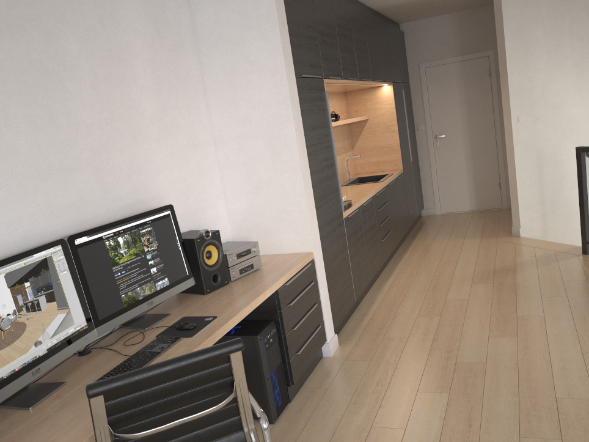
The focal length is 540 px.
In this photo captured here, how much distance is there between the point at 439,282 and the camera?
4.89m

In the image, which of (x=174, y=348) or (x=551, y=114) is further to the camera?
(x=551, y=114)

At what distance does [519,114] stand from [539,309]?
8.58 ft

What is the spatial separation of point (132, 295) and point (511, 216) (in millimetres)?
5695

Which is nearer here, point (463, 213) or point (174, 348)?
point (174, 348)

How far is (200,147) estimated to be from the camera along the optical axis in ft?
11.6

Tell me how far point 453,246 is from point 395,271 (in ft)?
3.13

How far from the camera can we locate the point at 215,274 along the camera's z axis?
310cm

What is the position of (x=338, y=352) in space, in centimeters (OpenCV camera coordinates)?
(31, 92, 378)

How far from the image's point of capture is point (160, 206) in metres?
2.88

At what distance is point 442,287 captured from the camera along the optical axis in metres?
4.77

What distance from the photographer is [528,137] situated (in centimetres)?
585

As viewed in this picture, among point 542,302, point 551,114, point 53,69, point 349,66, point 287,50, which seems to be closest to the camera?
point 53,69

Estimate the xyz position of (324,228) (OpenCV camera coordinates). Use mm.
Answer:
(211, 52, 3848)

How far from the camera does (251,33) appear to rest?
3439 millimetres

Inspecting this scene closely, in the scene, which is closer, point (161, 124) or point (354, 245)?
point (161, 124)

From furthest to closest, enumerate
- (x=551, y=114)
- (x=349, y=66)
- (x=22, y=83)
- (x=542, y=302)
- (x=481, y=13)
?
(x=481, y=13), (x=551, y=114), (x=349, y=66), (x=542, y=302), (x=22, y=83)

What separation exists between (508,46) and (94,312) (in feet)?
16.4

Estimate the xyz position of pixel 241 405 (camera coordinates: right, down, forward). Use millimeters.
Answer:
(-175, 605, 1776)

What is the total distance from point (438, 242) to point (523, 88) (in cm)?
190

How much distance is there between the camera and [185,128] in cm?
340

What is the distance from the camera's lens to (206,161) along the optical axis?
3.60 metres

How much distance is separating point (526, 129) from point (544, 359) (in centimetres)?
333
